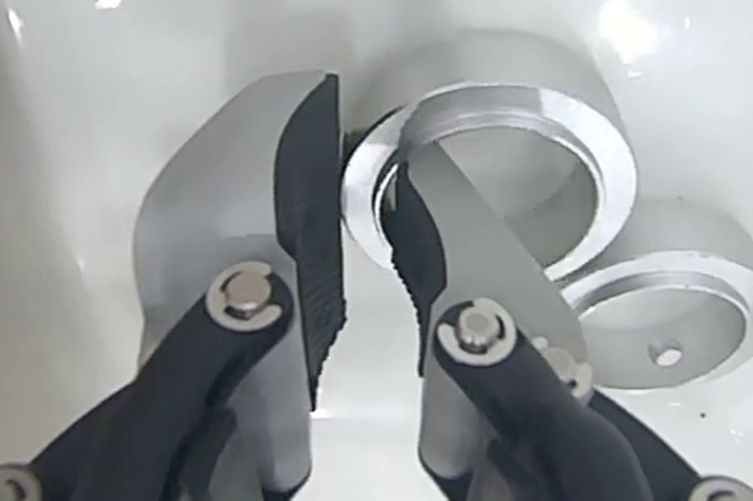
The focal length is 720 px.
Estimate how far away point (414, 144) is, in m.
0.12
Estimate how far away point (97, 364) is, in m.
0.18
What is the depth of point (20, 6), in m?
0.12
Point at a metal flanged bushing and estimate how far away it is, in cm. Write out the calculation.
Location: (476, 95)
Endpoints: (358, 141), (634, 161)
Apparent size = √((634 - 358)² + (161 - 141)²) = 277 px
Actual size ≈ 4.6 cm
Distance = focal length × actual size / apparent size = 720 × 4.6 / 277 = 12.0 cm
